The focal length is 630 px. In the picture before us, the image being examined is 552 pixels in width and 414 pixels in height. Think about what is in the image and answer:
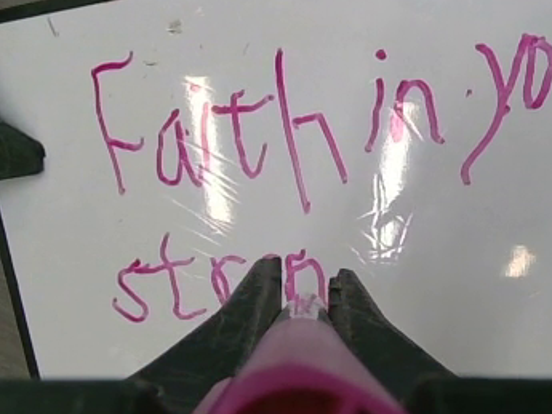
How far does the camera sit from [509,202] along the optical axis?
0.205 meters

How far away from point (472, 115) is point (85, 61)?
15.6cm

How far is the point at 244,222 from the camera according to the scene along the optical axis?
0.815ft

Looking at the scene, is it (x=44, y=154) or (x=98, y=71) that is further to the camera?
(x=44, y=154)

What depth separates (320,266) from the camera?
240 mm

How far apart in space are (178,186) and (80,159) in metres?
0.048

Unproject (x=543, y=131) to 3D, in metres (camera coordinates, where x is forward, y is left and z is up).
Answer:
(0.195, -0.086, 0.024)

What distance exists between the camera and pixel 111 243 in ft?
0.911

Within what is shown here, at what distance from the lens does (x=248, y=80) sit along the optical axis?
233 mm

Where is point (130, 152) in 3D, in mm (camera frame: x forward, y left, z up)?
(262, 60, 22)

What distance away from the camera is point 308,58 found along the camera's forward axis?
0.726 ft

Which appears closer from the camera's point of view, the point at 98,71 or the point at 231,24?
the point at 231,24

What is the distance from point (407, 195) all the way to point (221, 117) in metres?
0.077

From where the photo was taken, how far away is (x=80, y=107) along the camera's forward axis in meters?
0.267

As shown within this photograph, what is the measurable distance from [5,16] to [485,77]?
200mm

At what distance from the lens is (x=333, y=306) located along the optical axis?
0.115m

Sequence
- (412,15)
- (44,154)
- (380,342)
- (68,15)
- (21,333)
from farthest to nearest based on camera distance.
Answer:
1. (21,333)
2. (44,154)
3. (68,15)
4. (412,15)
5. (380,342)

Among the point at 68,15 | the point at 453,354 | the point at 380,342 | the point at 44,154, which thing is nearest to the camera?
the point at 380,342

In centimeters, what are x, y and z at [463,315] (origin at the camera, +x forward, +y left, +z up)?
(22.1, -6.7, -3.9)

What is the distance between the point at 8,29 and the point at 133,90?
6.5cm

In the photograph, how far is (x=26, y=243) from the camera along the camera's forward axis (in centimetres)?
29.7

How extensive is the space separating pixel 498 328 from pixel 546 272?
0.027 metres
